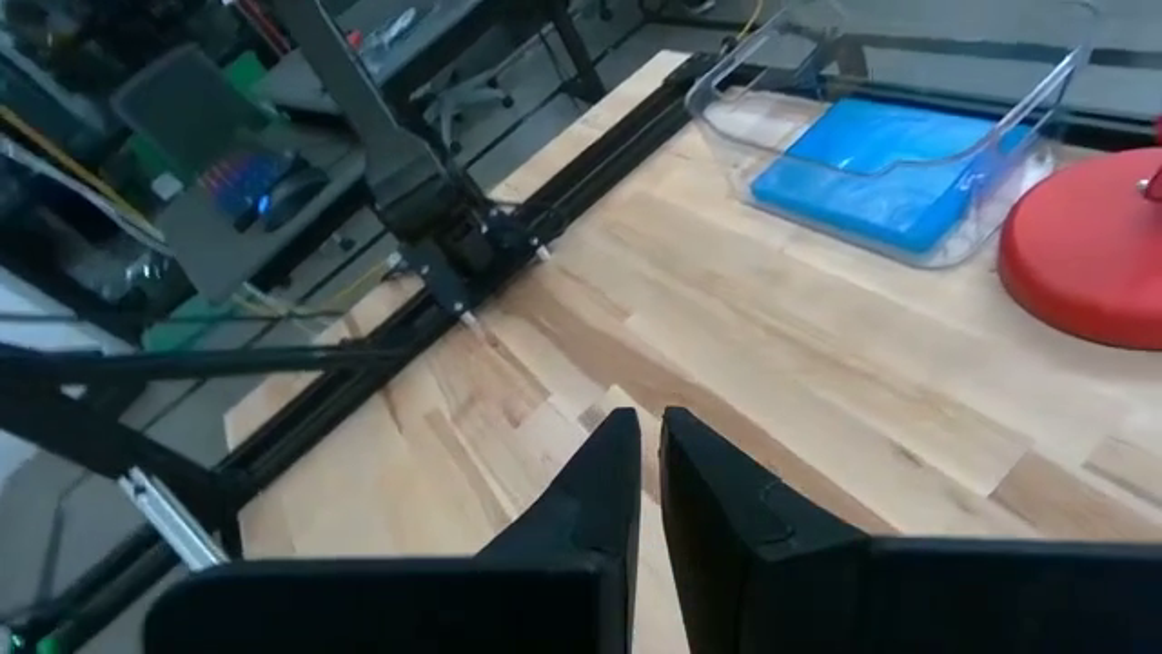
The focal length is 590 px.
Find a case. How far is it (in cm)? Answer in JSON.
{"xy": [845, 148], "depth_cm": 52.2}
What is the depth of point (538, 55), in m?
3.58
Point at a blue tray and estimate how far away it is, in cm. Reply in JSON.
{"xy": [901, 208], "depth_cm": 44.9}
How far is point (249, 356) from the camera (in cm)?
54.3
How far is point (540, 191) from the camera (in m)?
0.71
